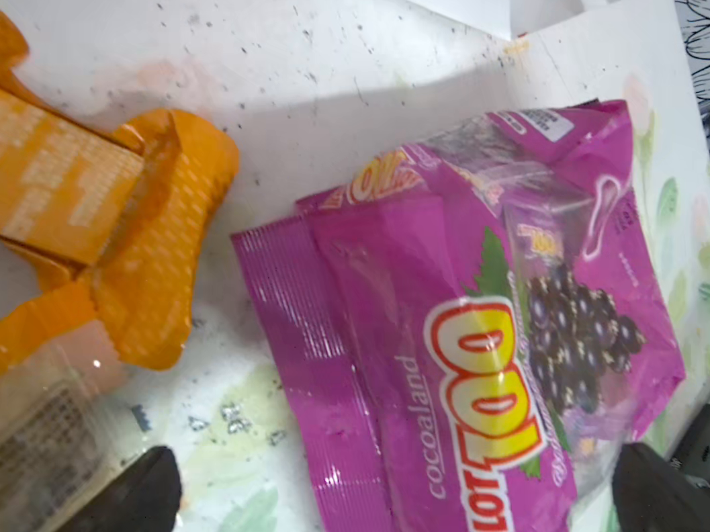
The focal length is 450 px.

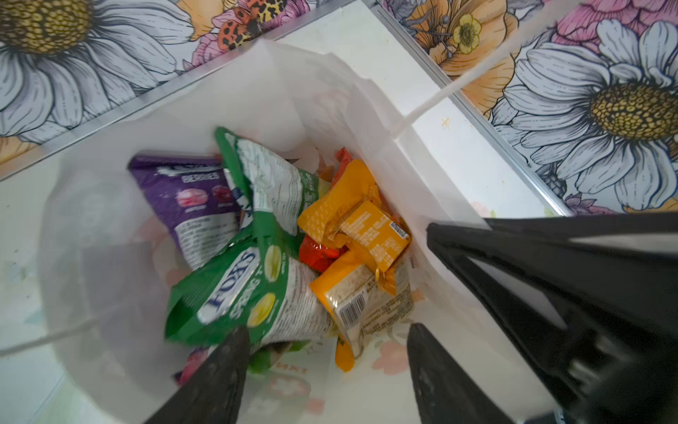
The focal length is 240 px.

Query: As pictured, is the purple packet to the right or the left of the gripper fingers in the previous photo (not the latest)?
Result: Right.
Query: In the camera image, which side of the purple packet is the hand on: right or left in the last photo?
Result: Right.
